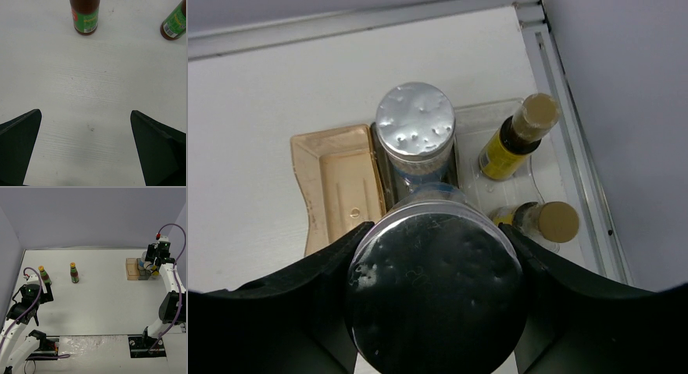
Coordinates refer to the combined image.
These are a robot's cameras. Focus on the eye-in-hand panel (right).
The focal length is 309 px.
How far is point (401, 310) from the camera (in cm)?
8.9
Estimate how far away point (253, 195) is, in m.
0.358
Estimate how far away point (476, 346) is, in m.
0.089
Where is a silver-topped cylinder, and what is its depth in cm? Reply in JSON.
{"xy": [434, 296], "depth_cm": 9.0}
